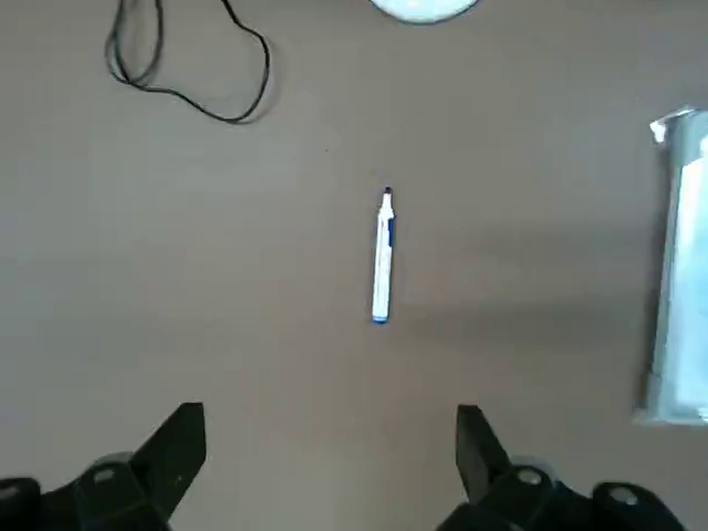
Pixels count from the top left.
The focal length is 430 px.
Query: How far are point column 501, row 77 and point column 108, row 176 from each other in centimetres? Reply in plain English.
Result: 40.6 centimetres or so.
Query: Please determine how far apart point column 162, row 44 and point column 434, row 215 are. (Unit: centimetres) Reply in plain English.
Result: I'd say 31.8 centimetres.
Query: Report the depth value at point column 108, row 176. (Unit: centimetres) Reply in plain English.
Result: Estimated at 44.6 centimetres.
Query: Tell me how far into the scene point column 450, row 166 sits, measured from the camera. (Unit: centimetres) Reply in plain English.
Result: The depth is 41.6 centimetres.
